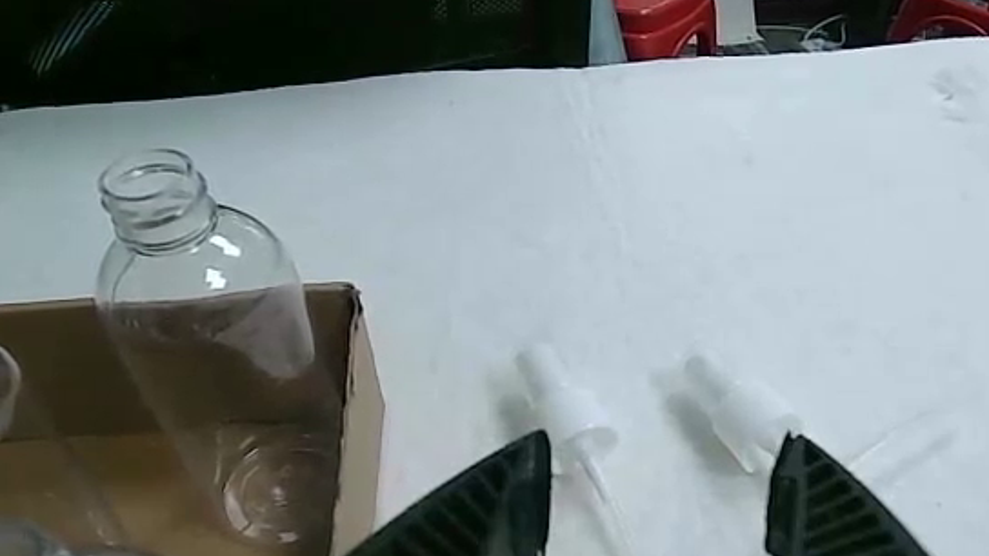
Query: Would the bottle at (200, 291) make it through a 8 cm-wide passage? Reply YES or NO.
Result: YES.
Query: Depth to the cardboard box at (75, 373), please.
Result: 24.8 cm.
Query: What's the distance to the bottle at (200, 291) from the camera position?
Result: 18.2 cm.
